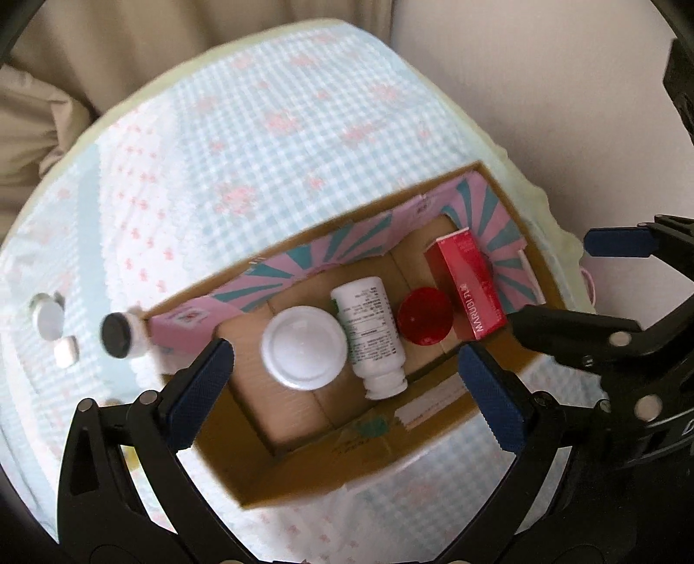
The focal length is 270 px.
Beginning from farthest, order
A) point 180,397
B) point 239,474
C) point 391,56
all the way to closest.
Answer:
point 391,56
point 239,474
point 180,397

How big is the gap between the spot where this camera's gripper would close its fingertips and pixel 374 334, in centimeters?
8.5

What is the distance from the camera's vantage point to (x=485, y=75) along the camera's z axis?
39.6 centimetres

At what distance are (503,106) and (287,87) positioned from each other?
426mm

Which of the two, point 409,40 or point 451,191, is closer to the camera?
point 451,191

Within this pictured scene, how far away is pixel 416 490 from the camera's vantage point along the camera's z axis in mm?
207

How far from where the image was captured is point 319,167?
0.963 feet

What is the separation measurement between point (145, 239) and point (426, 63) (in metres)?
0.71

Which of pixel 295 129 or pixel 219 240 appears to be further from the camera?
pixel 295 129

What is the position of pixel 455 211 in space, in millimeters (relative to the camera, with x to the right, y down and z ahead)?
(115, -59, 261)

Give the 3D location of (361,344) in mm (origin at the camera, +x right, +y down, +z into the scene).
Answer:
(12, 63, 211)

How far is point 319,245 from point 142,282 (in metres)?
0.24

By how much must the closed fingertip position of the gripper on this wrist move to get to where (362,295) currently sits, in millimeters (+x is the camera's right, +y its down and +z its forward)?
(13, -12, 86)

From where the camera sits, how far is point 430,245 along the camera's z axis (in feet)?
0.82

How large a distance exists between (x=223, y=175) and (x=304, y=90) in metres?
0.18

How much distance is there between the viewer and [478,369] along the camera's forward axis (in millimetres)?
88

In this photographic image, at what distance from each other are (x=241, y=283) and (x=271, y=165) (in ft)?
0.56

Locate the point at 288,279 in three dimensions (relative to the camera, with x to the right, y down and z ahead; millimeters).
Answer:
(-50, 10, 229)

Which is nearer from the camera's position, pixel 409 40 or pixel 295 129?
pixel 295 129

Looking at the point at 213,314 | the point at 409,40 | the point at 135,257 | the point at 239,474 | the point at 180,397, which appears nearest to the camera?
the point at 180,397

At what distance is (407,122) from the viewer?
1.029 ft

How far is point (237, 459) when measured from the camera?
0.543 feet

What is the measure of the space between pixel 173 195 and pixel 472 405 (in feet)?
1.27

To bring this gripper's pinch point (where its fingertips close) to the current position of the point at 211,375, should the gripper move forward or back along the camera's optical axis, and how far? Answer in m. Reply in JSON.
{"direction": "back", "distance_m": 0.044}

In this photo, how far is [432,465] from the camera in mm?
216

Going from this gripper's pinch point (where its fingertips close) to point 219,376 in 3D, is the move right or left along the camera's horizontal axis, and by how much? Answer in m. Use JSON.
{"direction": "left", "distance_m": 0.051}

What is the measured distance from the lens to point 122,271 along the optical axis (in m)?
0.26
